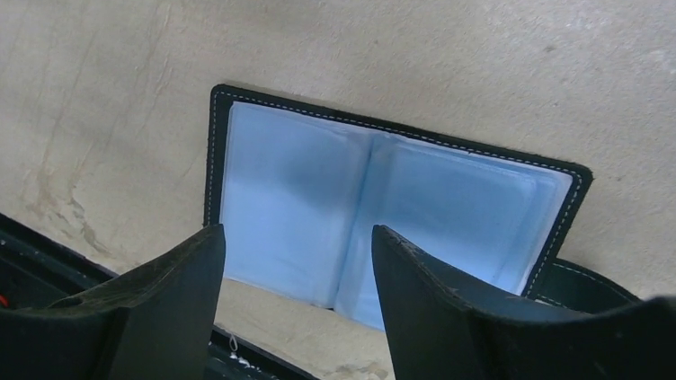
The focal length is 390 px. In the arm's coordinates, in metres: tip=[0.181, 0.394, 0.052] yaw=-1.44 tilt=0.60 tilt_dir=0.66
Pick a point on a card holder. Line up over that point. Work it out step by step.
Card holder: pixel (322, 172)
Where the gripper would land: (321, 207)
Error right in the picture ≈ 0.000 m
Error up in the picture ≈ 0.017 m
Picture right, in the arm's axes = (cos(yaw), sin(yaw)) = (cos(-1.44), sin(-1.44)) = (0.130, -0.991)
Picture up, in the arm's axes = (-sin(yaw), cos(yaw)) = (0.991, 0.130)
Move = error right · picture right + error up · picture up = 0.000 · (0.130, -0.991) + 0.017 · (0.991, 0.130) = (0.017, 0.002) m
New position = tip + move = (0.181, 0.394) + (0.017, 0.002) = (0.198, 0.396) m
Distance to move = √(0.017² + 0.002²) = 0.017 m
Already lined up (within 0.02 m)? 0.017 < 0.02, so yes
